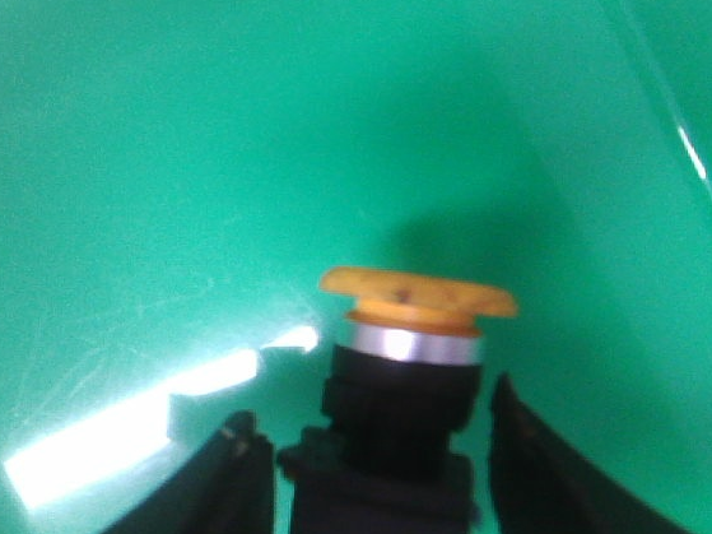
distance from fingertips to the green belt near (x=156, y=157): 9 centimetres
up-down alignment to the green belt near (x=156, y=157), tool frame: 5 centimetres up
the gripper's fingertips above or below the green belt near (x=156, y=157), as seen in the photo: below
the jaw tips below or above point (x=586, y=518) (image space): above
